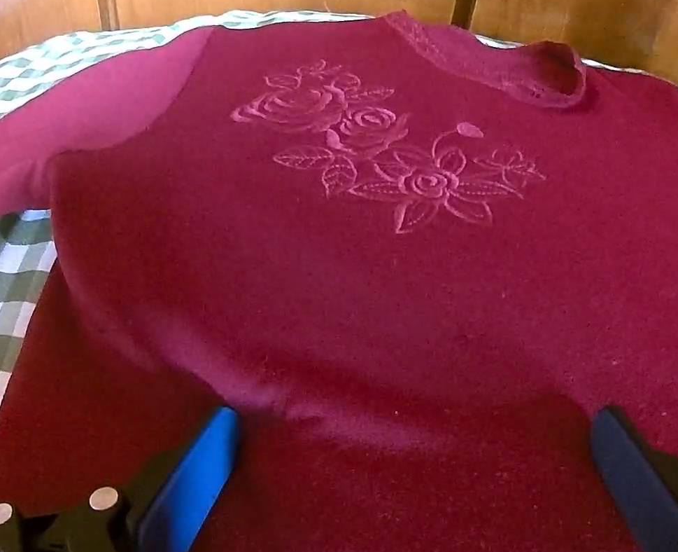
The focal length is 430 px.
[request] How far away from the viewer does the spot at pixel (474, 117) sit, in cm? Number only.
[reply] 19.1
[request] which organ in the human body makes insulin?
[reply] The pancreas
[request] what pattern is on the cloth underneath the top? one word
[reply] Checked
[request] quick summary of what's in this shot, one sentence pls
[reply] A dark red top with a floral design on the chest is laid out on a green and white checked cloth, with wood behind it and gripper fingers at the bottom.
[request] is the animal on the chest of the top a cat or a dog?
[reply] Neither, it's flowers and leaves.
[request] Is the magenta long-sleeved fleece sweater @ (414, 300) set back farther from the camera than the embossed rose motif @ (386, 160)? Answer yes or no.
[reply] no
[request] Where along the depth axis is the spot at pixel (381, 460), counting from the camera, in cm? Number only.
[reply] 9.8
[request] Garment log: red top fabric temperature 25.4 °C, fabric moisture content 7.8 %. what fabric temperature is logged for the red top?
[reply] The red top's fabric temperature is logged as 25.4 °C.
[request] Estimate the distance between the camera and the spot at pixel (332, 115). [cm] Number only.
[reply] 18.7
